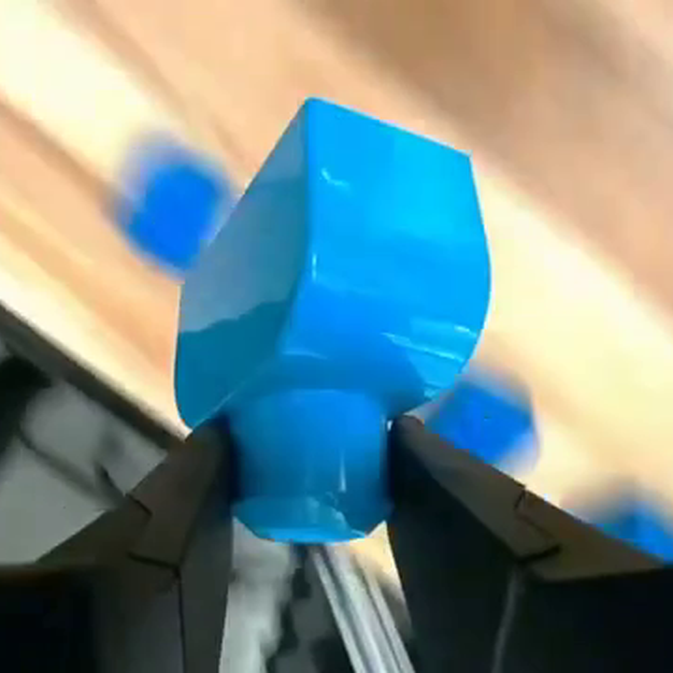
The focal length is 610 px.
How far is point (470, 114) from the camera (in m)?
0.170
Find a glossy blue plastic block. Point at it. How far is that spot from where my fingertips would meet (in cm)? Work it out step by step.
Where the fingertips would meet: at (316, 441), depth: about 10.9 cm
Glossy blue plastic block: at (339, 283), depth: about 8.3 cm
Ahead = object depth - fingertip depth = 8.3 - 10.9 = -2.6 cm
Right of the fingertips: about 0.1 cm
Down from the fingertips: about -2.6 cm
Straight-line distance = sqrt(ahead^2 + right^2 + down^2) = sqrt((-2.6)^2 + 0.1^2 + (-2.6)^2) = 3.7 cm
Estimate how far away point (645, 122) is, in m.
0.158
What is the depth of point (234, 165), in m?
0.201
